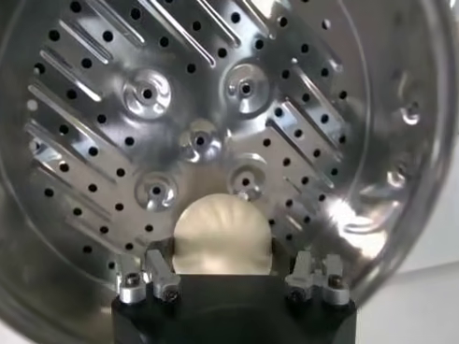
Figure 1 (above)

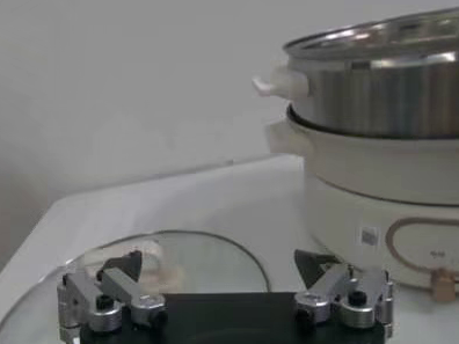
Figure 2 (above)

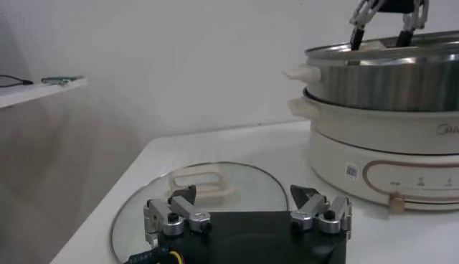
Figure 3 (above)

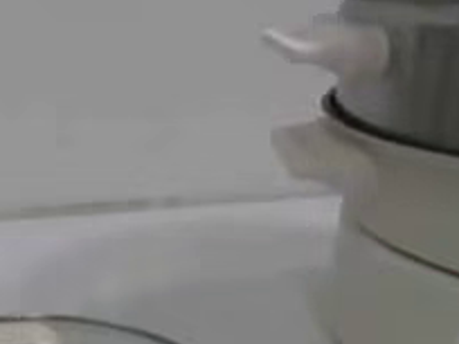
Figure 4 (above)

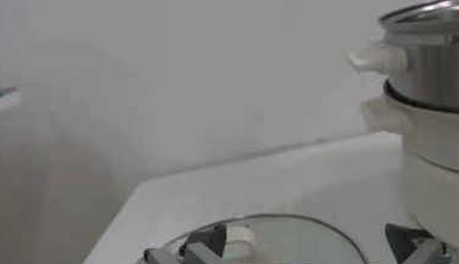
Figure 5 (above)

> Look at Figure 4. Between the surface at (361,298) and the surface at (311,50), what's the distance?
Approximately 0.137 metres.
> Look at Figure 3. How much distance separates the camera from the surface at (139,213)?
Approximately 0.392 metres.
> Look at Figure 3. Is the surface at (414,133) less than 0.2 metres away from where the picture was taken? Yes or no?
No.
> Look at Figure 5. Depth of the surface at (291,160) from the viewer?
Approximately 0.664 metres.
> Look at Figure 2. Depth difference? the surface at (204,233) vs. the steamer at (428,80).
Approximately 0.221 metres.
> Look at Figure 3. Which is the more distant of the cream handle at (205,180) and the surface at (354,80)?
The cream handle at (205,180).
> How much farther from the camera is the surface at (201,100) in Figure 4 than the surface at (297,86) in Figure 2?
0.345 metres.
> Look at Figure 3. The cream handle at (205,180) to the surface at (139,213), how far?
Approximately 0.128 metres.
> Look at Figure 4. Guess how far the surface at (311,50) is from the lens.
Approximately 0.382 metres.
